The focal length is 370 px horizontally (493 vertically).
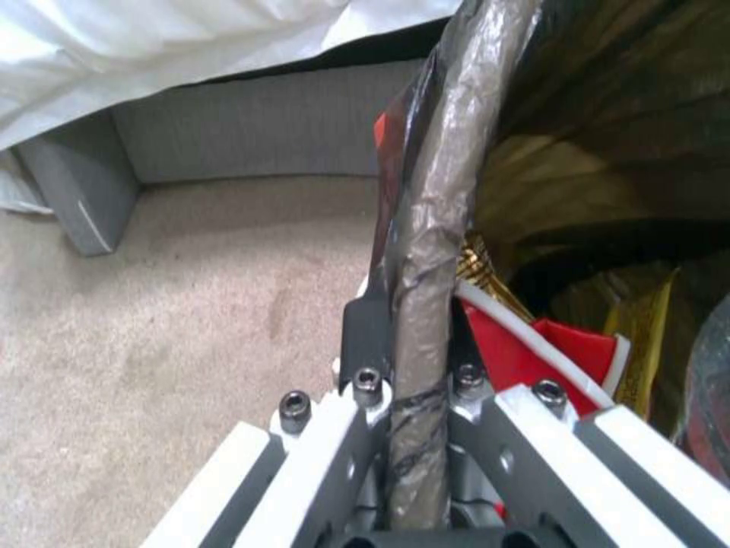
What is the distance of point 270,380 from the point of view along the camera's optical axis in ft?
1.585

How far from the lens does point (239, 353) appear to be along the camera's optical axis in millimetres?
509

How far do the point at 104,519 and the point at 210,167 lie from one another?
1.587 feet

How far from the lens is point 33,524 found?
39.3 cm

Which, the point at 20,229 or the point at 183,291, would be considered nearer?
the point at 183,291

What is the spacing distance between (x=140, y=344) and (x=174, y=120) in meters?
0.318

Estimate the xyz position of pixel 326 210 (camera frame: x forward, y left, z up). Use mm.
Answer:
(675, 69, 88)

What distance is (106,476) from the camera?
41.9 centimetres

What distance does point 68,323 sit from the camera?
1.777ft

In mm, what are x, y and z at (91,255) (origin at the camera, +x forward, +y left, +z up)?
(619, 461, 24)

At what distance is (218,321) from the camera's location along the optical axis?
1.771ft

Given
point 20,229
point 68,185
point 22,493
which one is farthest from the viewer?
point 20,229

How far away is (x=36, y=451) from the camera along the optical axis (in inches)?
17.21

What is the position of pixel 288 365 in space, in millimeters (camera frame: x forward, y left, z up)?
(496, 102, -91)

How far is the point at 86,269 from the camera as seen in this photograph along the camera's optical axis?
0.601 meters

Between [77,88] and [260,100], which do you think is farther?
[260,100]

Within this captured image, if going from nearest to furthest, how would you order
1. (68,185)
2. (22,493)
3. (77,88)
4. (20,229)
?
(22,493) < (77,88) < (68,185) < (20,229)

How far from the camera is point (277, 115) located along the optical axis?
0.669 meters

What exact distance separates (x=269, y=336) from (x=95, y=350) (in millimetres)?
246

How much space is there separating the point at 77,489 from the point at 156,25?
409 millimetres

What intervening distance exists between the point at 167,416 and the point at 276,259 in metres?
0.236

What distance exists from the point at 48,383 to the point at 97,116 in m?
0.333
